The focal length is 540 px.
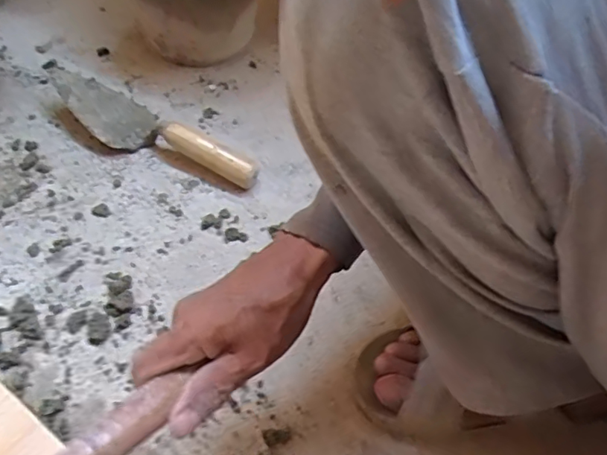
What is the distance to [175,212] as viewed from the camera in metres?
0.635

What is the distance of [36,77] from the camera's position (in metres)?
0.805

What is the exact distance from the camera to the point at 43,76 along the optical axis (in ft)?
2.638

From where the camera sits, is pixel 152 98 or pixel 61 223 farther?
pixel 152 98

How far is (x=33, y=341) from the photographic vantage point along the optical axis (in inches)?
20.73

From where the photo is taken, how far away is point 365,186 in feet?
0.831

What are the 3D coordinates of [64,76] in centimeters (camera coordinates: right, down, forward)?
(-32.5, -20.6, 72.5)

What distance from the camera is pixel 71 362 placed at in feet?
1.694

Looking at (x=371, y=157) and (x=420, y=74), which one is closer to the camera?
(x=420, y=74)

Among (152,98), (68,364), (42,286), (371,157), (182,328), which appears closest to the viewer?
(371,157)

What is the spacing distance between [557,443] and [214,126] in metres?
0.545

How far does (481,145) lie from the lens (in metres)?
0.194

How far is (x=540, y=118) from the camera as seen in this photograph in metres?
0.188

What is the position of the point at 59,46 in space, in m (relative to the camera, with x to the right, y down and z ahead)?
(-0.390, -0.290, 0.855)

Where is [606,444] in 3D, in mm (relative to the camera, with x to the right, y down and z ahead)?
(271, 194, 487)

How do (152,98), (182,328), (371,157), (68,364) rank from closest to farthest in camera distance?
(371,157), (182,328), (68,364), (152,98)

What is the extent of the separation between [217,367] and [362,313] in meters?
0.250

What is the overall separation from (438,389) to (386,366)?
0.050 meters

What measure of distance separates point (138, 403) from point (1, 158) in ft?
1.657

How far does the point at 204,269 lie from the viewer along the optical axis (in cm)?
58.8

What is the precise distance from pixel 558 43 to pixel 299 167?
514mm

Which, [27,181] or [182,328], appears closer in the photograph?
[182,328]

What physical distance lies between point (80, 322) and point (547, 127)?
483 mm
